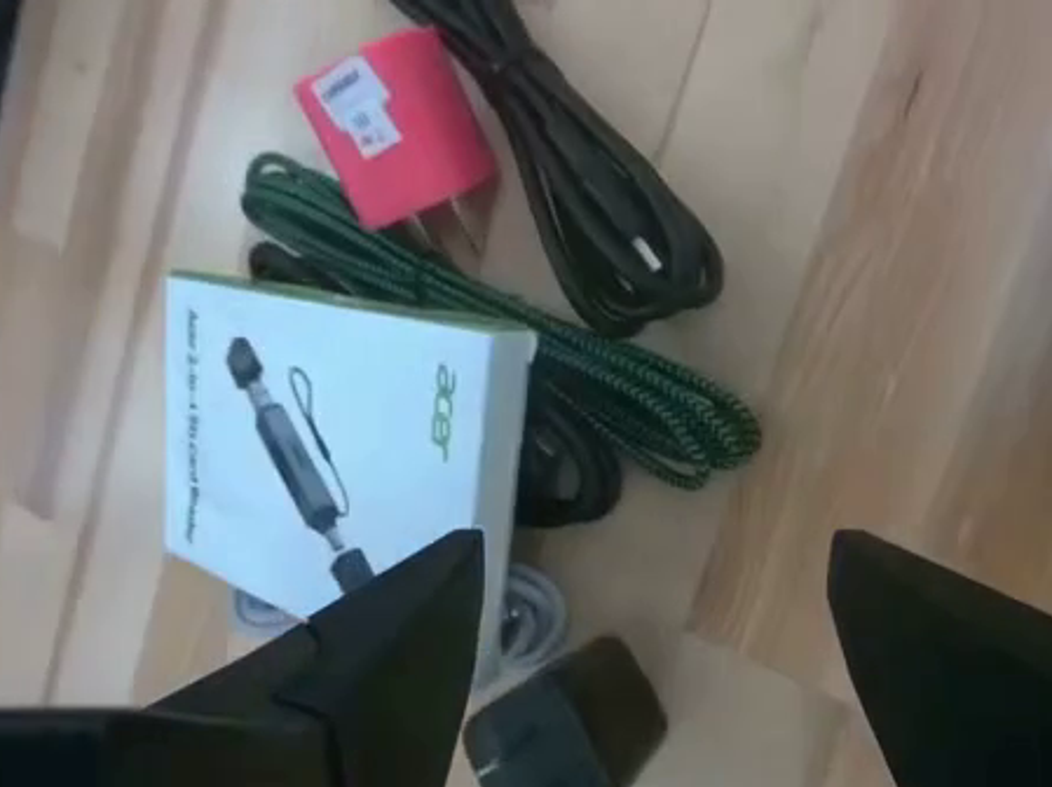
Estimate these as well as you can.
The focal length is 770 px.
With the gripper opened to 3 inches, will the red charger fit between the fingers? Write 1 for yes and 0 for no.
1

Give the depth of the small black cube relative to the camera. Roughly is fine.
Approximately 7 inches.

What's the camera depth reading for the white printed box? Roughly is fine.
Approximately 7 inches.

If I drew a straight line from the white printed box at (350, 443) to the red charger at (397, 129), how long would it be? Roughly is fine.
Approximately 3 inches.

